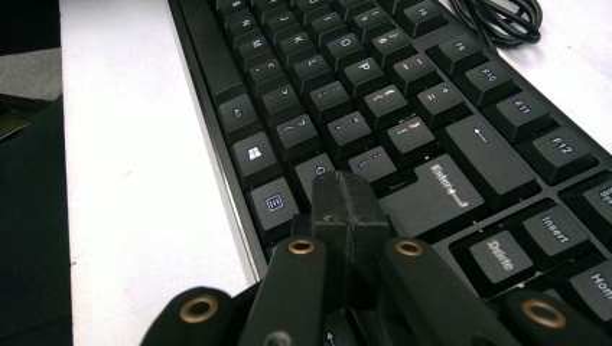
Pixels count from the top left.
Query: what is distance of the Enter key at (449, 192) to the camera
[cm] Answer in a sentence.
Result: The range from the camera to the Enter key at (449, 192) is 10.7 centimetres.
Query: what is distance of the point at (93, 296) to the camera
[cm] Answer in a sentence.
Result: The range from the camera to the point at (93, 296) is 13.0 centimetres.
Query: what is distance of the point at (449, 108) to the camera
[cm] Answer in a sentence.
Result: The range from the camera to the point at (449, 108) is 12.2 centimetres.
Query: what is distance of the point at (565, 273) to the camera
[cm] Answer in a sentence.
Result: The range from the camera to the point at (565, 273) is 9.2 centimetres.
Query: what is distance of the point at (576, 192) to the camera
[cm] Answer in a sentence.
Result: The range from the camera to the point at (576, 192) is 10.2 centimetres.
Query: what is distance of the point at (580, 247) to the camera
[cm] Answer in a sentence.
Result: The range from the camera to the point at (580, 247) is 9.4 centimetres.
